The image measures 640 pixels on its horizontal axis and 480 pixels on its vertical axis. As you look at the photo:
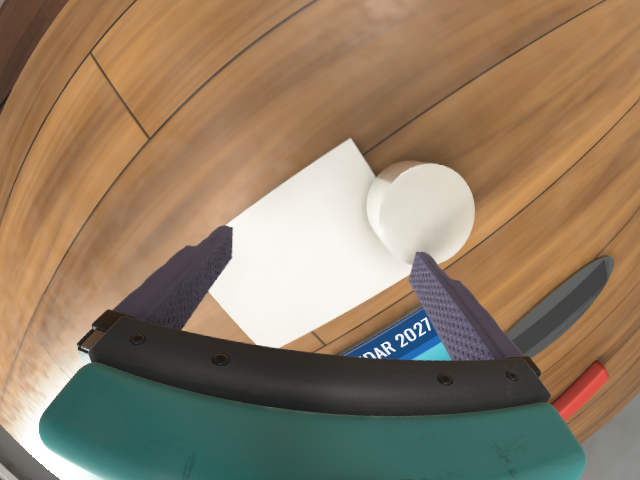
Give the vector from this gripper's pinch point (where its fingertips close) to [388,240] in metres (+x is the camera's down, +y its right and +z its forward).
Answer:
(-0.010, 0.048, 0.010)

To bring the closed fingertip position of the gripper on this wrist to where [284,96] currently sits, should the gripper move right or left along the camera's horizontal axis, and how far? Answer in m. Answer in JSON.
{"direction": "left", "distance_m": 0.033}

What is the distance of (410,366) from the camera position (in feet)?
0.244

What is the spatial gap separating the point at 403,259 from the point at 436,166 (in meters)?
0.074

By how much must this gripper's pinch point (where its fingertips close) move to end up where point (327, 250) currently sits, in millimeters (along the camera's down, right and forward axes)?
(-1, 4, 68)

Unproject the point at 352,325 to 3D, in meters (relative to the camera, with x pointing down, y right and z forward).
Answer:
(0.090, 0.034, 0.306)

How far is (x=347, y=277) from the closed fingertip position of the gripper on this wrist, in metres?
0.084

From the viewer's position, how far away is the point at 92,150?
0.808 ft

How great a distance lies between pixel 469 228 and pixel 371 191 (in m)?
0.087

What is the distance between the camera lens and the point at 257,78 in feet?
0.753

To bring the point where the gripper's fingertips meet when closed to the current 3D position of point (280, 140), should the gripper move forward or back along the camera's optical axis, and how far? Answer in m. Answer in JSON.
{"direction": "forward", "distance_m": 0.040}

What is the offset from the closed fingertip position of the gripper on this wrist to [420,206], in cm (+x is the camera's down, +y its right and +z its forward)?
(-3.5, 7.1, 0.3)

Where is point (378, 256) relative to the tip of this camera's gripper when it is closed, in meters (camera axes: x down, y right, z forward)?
(0.005, 0.052, 0.070)

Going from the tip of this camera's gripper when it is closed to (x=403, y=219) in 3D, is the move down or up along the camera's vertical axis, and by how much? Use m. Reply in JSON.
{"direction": "up", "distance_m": 0.026}

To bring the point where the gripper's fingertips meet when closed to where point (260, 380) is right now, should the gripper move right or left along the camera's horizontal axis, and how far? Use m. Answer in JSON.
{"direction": "left", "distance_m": 0.016}

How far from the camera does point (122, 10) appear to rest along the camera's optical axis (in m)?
0.198

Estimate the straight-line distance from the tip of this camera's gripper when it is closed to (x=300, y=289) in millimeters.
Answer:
92

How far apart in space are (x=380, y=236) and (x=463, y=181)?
0.254 feet

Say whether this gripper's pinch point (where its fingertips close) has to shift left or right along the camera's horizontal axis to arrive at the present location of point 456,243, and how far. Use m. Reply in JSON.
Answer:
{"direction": "right", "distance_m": 0.105}

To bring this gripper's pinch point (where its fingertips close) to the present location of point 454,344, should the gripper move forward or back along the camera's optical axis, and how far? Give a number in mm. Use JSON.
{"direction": "back", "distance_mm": 79}
